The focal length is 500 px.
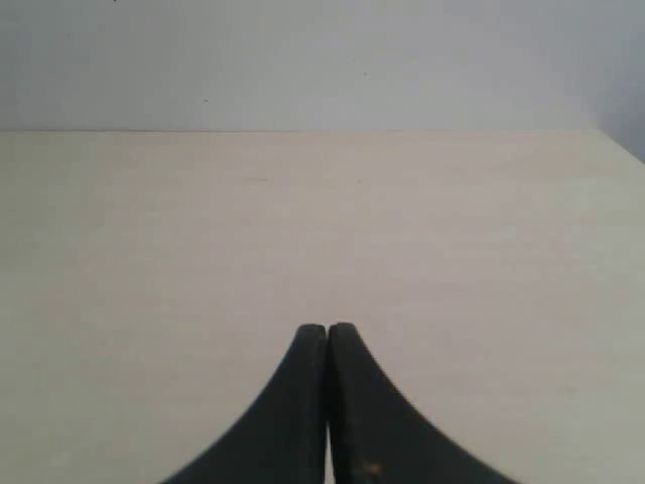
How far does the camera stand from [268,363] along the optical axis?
34.3 centimetres

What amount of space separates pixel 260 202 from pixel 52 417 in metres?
0.282

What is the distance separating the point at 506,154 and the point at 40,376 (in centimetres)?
55.5

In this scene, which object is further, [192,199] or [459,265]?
[192,199]

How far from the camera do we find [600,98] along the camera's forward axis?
2.208ft

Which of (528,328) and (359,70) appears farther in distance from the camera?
(359,70)

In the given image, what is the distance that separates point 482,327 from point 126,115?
538 mm

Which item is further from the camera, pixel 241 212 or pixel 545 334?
pixel 241 212

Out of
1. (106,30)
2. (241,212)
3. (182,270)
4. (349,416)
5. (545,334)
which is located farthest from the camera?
(106,30)

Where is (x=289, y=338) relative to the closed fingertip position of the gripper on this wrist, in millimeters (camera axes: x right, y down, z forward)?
(-24, 50, 243)

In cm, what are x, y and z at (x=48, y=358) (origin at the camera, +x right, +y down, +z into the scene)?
(-18.8, 9.3, 34.7)

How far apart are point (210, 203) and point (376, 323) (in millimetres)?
238

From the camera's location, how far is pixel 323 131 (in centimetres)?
69.2

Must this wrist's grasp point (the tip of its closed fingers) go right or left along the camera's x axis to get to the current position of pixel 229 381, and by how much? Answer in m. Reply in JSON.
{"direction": "left", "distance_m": 0.062}

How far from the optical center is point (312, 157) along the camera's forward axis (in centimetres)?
62.2

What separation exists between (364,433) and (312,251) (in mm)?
384

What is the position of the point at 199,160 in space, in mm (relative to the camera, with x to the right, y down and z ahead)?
(-149, -77, 610)

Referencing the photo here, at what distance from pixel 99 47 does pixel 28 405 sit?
1.535 ft

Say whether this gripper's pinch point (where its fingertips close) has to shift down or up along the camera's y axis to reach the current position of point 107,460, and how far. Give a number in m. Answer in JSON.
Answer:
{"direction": "down", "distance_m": 0.100}

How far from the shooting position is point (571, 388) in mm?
331

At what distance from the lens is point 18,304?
0.394 metres

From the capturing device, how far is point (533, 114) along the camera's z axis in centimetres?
68.5

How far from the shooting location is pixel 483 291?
411 mm

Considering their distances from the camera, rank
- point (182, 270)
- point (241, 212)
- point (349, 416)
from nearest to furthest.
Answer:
point (349, 416), point (182, 270), point (241, 212)

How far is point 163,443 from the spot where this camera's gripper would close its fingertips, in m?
0.218

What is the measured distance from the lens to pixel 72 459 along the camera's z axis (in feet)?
0.932

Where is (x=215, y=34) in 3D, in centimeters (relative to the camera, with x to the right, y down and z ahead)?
(-13.1, -23.4, 62.0)
